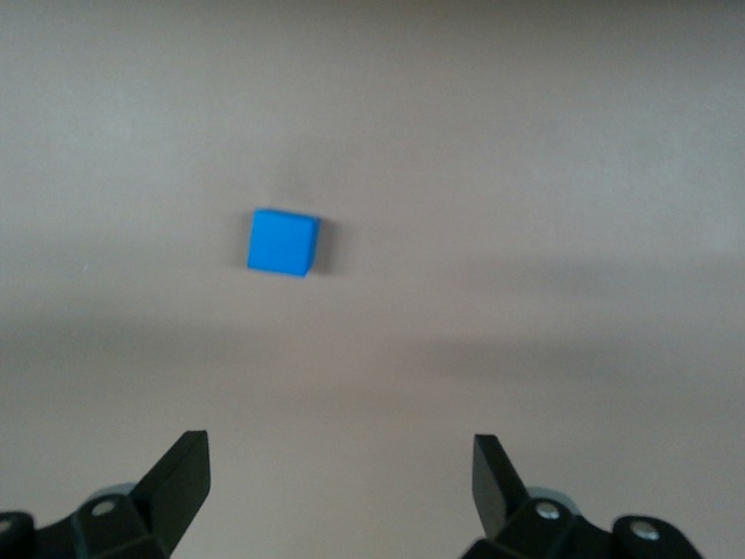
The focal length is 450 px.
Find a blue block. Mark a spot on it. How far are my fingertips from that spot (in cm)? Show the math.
Where the fingertips would meet: at (345, 445), depth ≈ 16.4 cm
Blue block: at (283, 235), depth ≈ 36.2 cm
Ahead = object depth - fingertip depth = 36.2 - 16.4 = 19.8 cm
Right of the fingertips ≈ -6.3 cm
Down from the fingertips ≈ -9.6 cm
Total distance = sqrt(ahead^2 + right^2 + down^2) = sqrt(19.8^2 + (-6.3)^2 + (-9.6)^2) = 22.9 cm
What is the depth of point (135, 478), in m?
0.46
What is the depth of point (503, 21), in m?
0.38
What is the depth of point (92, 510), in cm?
10.3
